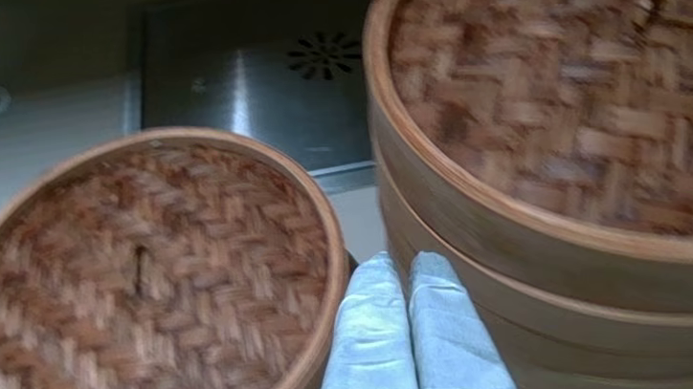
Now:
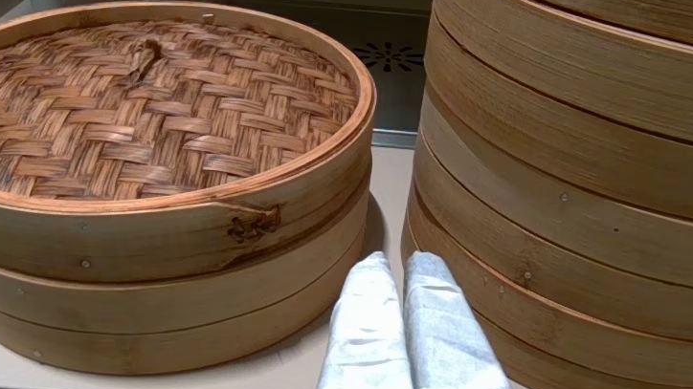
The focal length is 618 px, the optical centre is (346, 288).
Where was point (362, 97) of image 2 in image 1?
[333, 254]
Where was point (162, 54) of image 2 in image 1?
[143, 245]
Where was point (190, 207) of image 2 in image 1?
out of view
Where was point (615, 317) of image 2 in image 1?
out of view
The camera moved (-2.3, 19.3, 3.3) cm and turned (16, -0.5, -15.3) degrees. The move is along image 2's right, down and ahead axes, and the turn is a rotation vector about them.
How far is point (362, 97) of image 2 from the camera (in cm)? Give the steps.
Match in image 1: (333, 254)
Lens distortion: small
Without the rotation = (333, 254) rotated by (-16, 0.5, 15.3) degrees = (324, 425)
Disparity in y = 425 - 97 = 328 px
Pixels from centre = 425 - 288 = 137 px
Depth = (focal length * move down - pixels from centre * move ahead) / disparity = (618 * 19.3 - 137 * 3.3) / 328 = (11927.4 - 452.1) / 328 = 11475.3 / 328 = 35.0 cm
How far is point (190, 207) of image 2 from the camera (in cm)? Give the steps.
Match in image 1: out of view, so can't triangulate
Depth ≈ 27.2 cm
